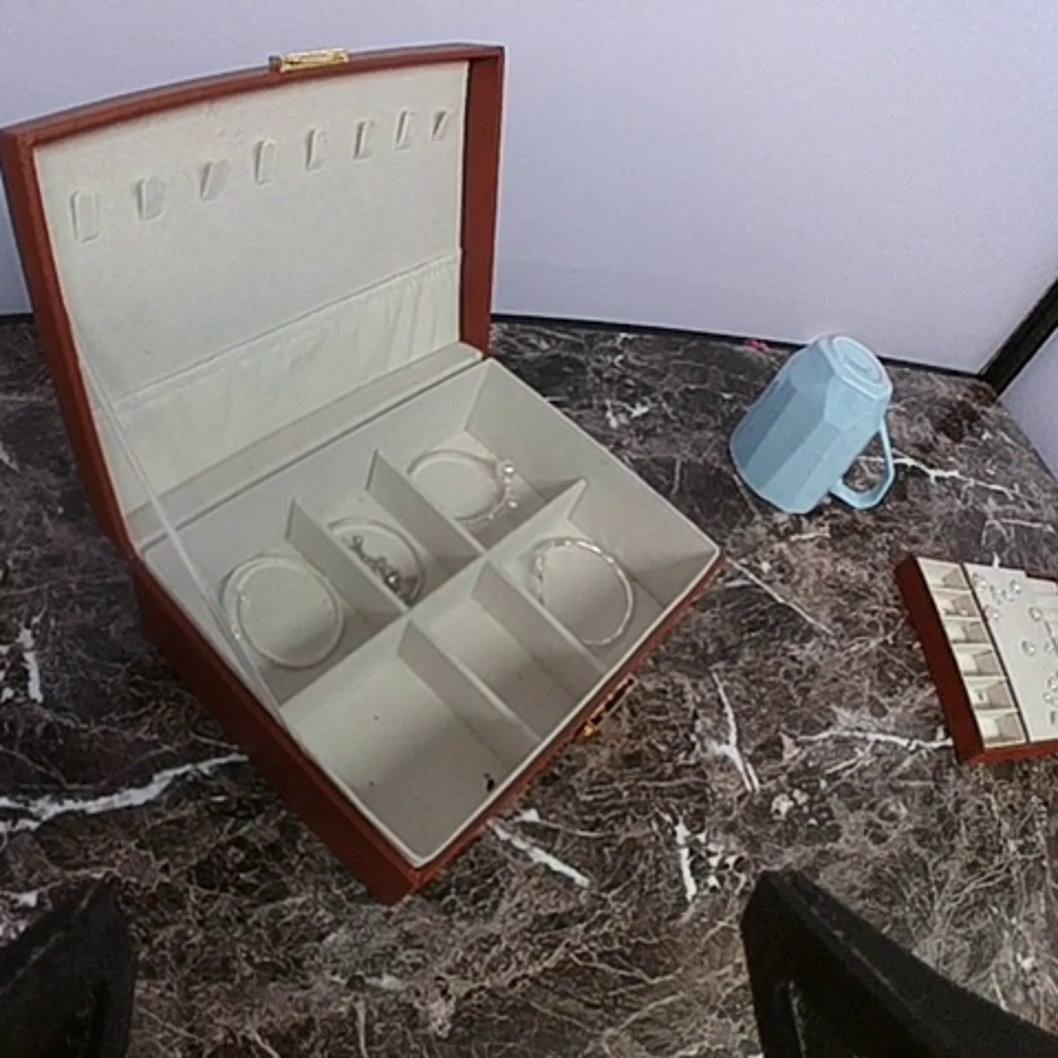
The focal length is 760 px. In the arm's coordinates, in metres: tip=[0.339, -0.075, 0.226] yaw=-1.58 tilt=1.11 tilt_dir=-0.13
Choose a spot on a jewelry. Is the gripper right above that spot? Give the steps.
Jewelry: at (563, 541)
Spot straight below the gripper: (308, 1004)
Gap right in the image ≈ 0.122 m
Gap up in the image ≈ 0.239 m
Image right, in the arm's axes = (cos(yaw), sin(yaw)) = (cos(-1.58), sin(-1.58)) = (-0.009, -1.000)
Image up, in the arm's axes = (-sin(yaw), cos(yaw)) = (1.000, -0.009)
Move = gap right · image right + gap up · image up = 0.122 · (-0.009, -1.000) + 0.239 · (1.000, -0.009) = (0.238, -0.124) m
New position = tip + move = (0.339, -0.075) + (0.238, -0.124) = (0.577, -0.199) m
Length of the move = √(0.238² + (-0.124)²) = 0.268 m
Lined up (within 0.02 m)? 0.268 ≥ 0.02, so no
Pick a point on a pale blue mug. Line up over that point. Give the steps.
Pale blue mug: at (818, 417)
Spot straight below the gripper: (308, 1004)
Gap right in the image ≈ 0.285 m
Gap up in the image ≈ 0.312 m
Image right, in the arm's axes = (cos(yaw), sin(yaw)) = (cos(-1.58), sin(-1.58)) = (-0.009, -1.000)
Image up, in the arm's axes = (-sin(yaw), cos(yaw)) = (1.000, -0.009)
Move = gap right · image right + gap up · image up = 0.285 · (-0.009, -1.000) + 0.312 · (1.000, -0.009) = (0.309, -0.288) m
New position = tip + move = (0.339, -0.075) + (0.309, -0.288) = (0.648, -0.363) m
Length of the move = √(0.309² + (-0.288)²) = 0.422 m
Lined up already (within 0.02 m)? 0.422 ≥ 0.02, so no
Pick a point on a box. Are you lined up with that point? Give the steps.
Box: at (386, 472)
Spot straight below the gripper: (308, 1004)
Gap right in the image ≈ 0.019 m
Gap up in the image ≈ 0.251 m
Image right, in the arm's axes = (cos(yaw), sin(yaw)) = (cos(-1.58), sin(-1.58)) = (-0.009, -1.000)
Image up, in the arm's axes = (-sin(yaw), cos(yaw)) = (1.000, -0.009)
Move = gap right · image right + gap up · image up = 0.019 · (-0.009, -1.000) + 0.251 · (1.000, -0.009) = (0.251, -0.021) m
New position = tip + move = (0.339, -0.075) + (0.251, -0.021) = (0.590, -0.096) m
Length of the move = √(0.251² + (-0.021)²) = 0.252 m
Lined up (within 0.02 m)? 0.252 ≥ 0.02, so no
